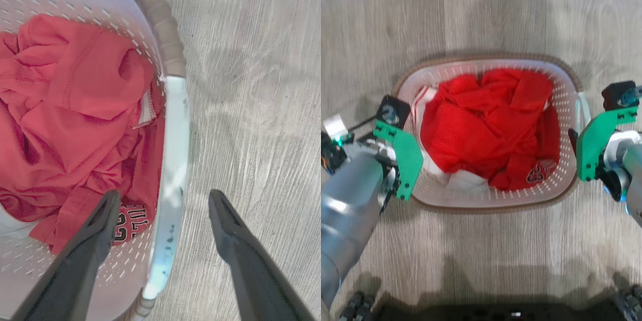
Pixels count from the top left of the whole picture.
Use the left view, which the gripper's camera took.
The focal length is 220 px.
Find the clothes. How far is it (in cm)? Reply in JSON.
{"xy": [55, 116], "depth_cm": 18.8}
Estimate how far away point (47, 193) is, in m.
0.218
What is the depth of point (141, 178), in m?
0.215
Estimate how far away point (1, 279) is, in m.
0.197
